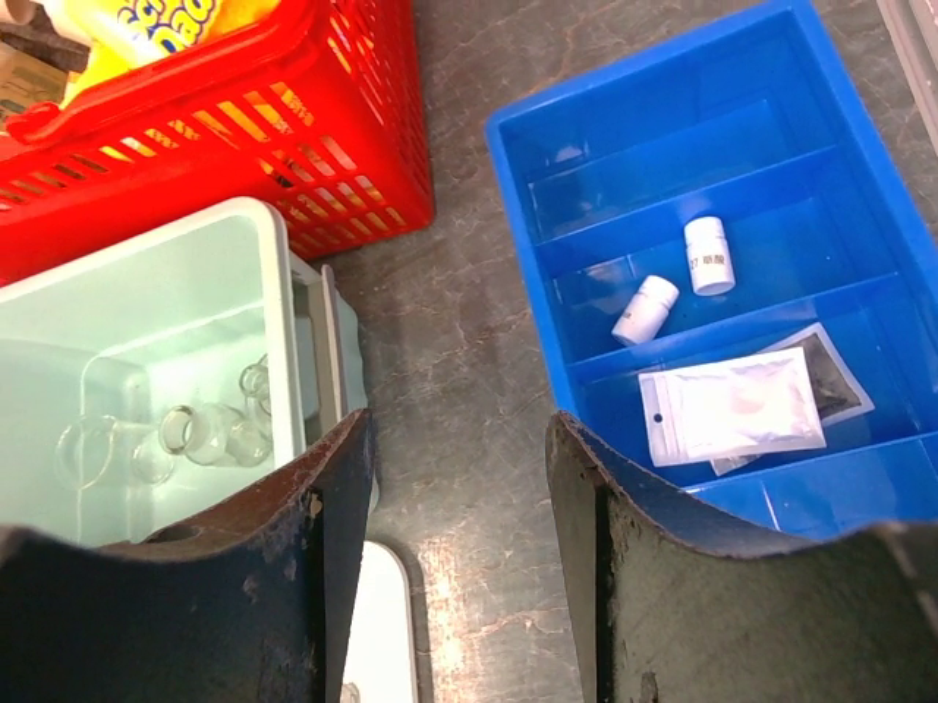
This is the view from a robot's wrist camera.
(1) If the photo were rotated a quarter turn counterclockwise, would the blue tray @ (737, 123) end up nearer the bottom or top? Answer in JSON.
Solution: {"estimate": "top"}
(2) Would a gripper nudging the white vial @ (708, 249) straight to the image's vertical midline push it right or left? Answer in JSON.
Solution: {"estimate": "left"}
